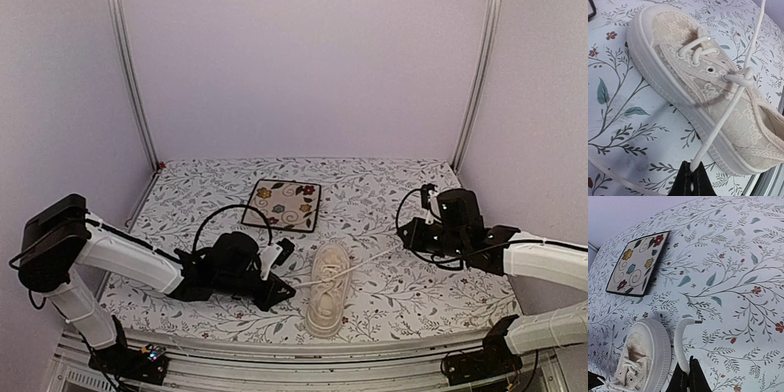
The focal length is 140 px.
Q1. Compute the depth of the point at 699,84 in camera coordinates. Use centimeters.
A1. 11.5 cm, roughly.

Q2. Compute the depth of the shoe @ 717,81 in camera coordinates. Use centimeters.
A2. 11.4 cm, roughly.

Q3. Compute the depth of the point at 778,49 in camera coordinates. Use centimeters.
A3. 32.7 cm, roughly.

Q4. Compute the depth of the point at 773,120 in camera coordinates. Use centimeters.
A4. 12.4 cm, roughly.

